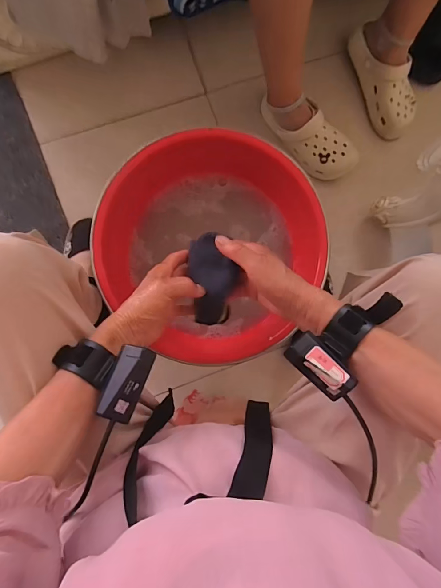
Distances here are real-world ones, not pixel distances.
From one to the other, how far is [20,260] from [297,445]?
344 millimetres

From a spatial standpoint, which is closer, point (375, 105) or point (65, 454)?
point (65, 454)

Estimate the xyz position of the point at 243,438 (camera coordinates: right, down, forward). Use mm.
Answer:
(23, 146, 346)

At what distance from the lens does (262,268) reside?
37.5 centimetres

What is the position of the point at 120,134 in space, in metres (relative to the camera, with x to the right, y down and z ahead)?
(-0.222, -0.354, 0.817)

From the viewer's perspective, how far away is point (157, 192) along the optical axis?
2.019 ft

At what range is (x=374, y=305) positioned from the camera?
0.352 meters

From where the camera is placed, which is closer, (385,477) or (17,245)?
(17,245)

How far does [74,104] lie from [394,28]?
688 millimetres

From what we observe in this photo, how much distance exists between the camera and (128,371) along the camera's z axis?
1.060ft

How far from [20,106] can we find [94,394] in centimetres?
74.7

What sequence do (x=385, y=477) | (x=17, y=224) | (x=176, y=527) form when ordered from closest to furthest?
(x=176, y=527)
(x=385, y=477)
(x=17, y=224)

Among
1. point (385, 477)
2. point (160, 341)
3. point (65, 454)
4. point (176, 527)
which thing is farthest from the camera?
point (160, 341)

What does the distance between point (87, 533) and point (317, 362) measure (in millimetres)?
260

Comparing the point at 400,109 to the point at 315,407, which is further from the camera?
the point at 400,109

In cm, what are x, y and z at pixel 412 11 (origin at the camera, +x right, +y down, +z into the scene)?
(37.8, -55.2, 70.9)

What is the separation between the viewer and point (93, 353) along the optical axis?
342 millimetres

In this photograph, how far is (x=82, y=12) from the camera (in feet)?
2.070

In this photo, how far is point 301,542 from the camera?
0.212m

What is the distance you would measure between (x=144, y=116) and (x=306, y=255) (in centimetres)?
52.1

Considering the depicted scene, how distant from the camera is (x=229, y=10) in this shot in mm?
798

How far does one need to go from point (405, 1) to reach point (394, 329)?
72.3 centimetres

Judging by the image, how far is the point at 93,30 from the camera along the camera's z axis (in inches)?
26.03
